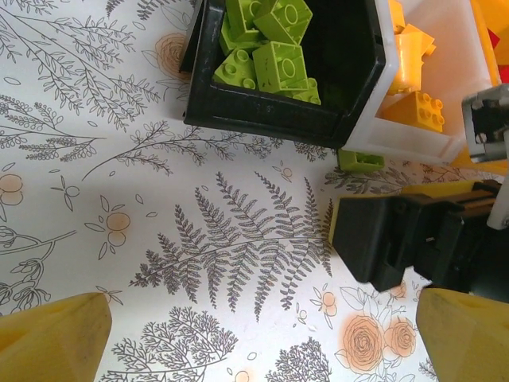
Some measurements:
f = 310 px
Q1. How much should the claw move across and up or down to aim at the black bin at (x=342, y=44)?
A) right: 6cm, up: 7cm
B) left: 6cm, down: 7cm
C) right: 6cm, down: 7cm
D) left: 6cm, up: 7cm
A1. A)

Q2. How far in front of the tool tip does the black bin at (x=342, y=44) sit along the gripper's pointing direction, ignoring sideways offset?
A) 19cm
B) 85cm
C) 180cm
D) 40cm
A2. A)

